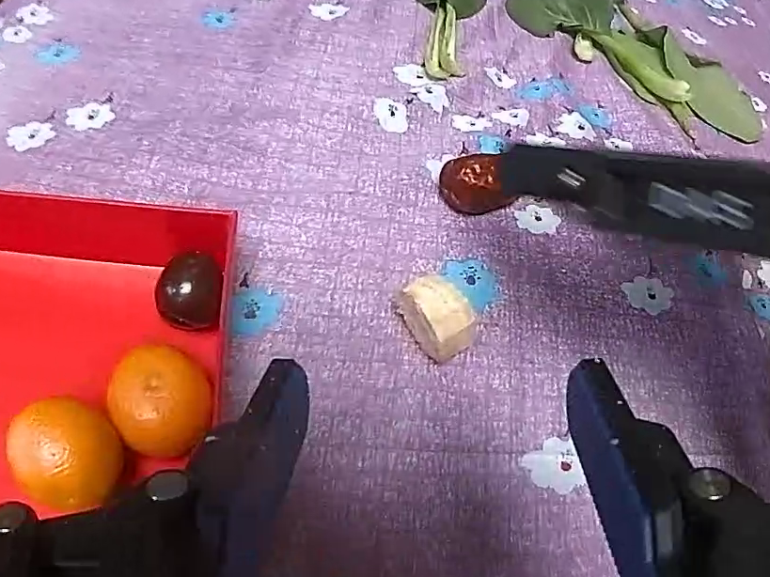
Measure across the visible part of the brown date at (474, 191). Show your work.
True size ≈ 2.7 cm
Edge pixels: (463, 156), (482, 213)
Size in the image = √((482 - 463)² + (213 - 156)²) = 60 px
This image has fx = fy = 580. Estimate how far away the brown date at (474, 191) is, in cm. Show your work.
Distance = focal length × true size / size in the image = 580 × 2.7 / 60 = 26.1 cm
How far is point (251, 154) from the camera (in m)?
0.254
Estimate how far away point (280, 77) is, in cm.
29.9
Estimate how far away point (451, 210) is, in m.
0.261
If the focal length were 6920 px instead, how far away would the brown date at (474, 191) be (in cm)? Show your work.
Distance = focal length × true size / size in the image = 6920 × 2.7 / 60 = 311.4 cm
